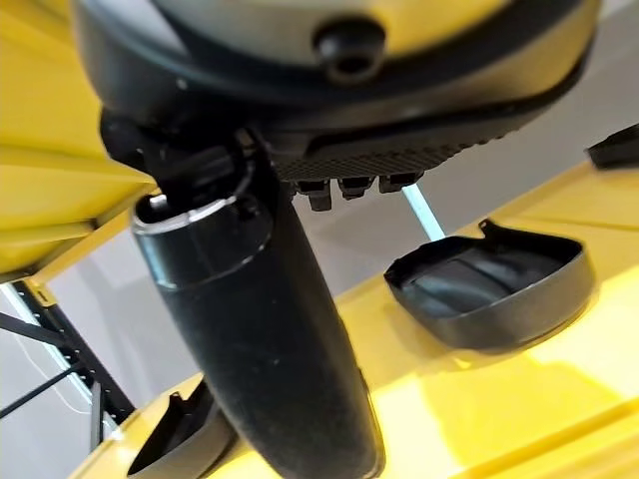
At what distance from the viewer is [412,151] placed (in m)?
0.070

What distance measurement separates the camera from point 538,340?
22.0 cm

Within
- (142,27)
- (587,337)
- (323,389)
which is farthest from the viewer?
(587,337)

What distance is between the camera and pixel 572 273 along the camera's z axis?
0.220m

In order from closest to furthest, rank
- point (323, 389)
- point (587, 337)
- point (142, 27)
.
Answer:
point (142, 27)
point (323, 389)
point (587, 337)

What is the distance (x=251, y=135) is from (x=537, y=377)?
0.234m

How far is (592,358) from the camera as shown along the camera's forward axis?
0.187m

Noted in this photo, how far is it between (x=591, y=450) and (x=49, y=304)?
1.004 metres

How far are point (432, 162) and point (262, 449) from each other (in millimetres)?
82

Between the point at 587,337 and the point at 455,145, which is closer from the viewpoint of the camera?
the point at 455,145

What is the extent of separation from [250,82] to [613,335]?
10.27 inches

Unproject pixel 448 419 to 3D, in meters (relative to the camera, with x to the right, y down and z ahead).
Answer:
(0.087, 0.115, 0.204)

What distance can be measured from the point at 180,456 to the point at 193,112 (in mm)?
341

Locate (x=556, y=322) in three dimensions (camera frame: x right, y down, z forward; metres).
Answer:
(0.170, 0.052, 0.216)

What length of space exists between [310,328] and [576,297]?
0.247 metres

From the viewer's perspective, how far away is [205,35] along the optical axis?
43mm

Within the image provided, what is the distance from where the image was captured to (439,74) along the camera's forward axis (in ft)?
0.162

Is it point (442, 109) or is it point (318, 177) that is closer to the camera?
point (442, 109)

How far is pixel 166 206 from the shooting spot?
0.060 m

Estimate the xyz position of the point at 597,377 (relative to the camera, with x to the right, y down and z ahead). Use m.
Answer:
(0.163, 0.075, 0.174)

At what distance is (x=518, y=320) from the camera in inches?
8.49

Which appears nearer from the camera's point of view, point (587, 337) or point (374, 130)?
point (374, 130)

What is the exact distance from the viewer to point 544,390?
18.5 centimetres
